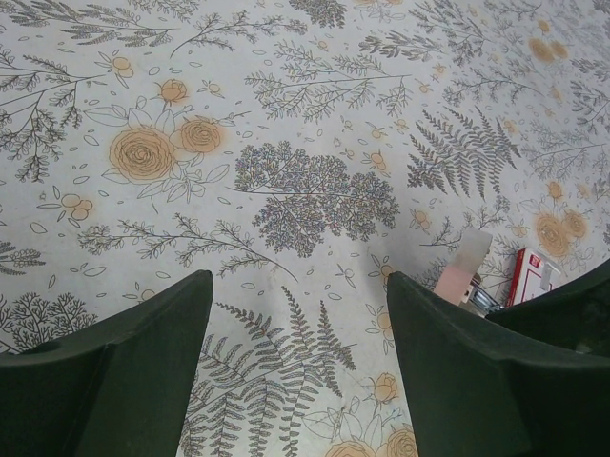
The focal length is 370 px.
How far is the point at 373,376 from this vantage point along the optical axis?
244 mm

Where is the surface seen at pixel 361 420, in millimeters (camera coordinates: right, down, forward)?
(34, 117, 231)

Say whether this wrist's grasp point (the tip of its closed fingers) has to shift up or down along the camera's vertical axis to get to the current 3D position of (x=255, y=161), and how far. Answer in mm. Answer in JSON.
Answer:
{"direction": "up", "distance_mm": 70}

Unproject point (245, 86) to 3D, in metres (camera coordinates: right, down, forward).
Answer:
(-0.048, -0.114, 0.285)

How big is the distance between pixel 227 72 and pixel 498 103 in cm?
29.0

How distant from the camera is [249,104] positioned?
281mm

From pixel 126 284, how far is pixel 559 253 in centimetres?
37.0

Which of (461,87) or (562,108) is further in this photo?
(562,108)

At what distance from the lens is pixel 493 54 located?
0.424 m

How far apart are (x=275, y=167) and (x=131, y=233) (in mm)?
108

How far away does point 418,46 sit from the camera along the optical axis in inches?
14.94

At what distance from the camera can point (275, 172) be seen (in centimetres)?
26.9

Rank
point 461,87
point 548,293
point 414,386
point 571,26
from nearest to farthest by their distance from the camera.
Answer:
point 414,386
point 548,293
point 461,87
point 571,26

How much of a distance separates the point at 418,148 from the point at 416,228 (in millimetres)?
79

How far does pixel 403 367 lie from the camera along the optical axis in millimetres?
128

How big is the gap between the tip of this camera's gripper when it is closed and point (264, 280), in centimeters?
9.4

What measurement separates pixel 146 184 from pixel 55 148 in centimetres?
5.5

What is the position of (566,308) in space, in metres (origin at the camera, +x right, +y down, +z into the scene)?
(0.151, 0.044, 0.213)

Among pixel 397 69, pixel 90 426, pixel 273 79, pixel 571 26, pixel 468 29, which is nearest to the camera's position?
pixel 90 426

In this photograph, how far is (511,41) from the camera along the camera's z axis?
449mm

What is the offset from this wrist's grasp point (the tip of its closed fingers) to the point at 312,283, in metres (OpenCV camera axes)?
(0.007, 0.015, 0.101)

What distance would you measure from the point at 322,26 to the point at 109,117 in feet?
0.686

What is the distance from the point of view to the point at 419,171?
0.320 metres

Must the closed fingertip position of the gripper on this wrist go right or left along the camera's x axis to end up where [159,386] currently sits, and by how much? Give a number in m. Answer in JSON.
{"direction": "left", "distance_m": 0.035}

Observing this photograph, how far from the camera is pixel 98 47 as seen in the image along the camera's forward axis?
25.3 centimetres

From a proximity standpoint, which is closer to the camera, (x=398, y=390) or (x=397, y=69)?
(x=398, y=390)

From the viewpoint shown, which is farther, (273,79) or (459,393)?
(273,79)
